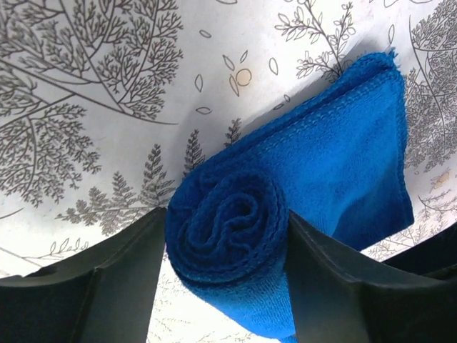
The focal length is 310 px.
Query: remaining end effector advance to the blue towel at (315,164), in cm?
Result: About 2.0 centimetres along the axis.
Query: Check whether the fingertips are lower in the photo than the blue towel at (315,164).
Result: Yes.
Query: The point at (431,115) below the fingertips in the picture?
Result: No.
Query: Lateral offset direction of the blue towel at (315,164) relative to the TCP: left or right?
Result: Looks like right.
